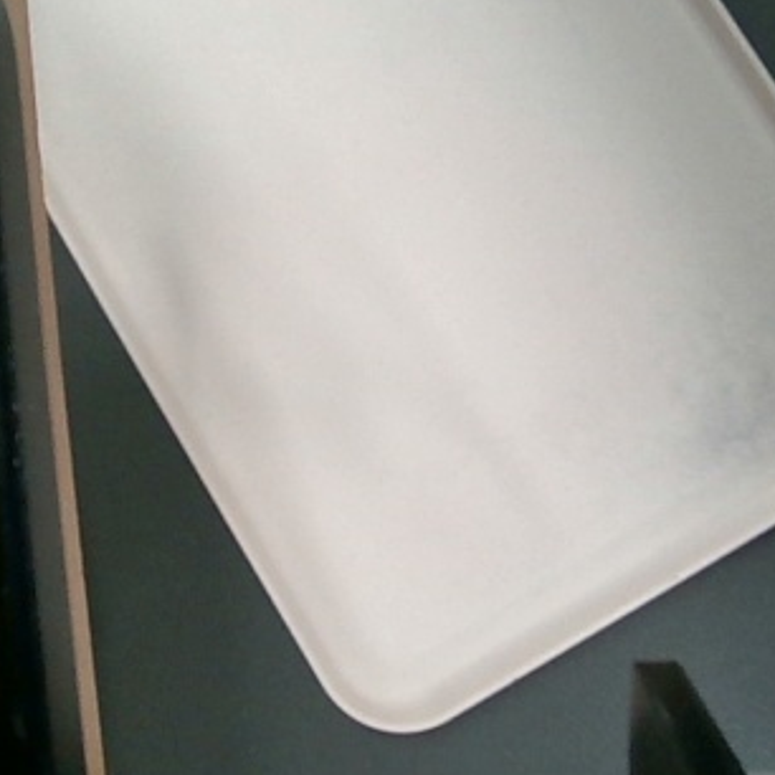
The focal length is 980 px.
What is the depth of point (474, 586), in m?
0.384
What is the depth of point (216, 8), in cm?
40.2
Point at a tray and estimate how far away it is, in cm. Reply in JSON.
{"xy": [502, 305], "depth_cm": 38.8}
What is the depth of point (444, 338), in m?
0.389
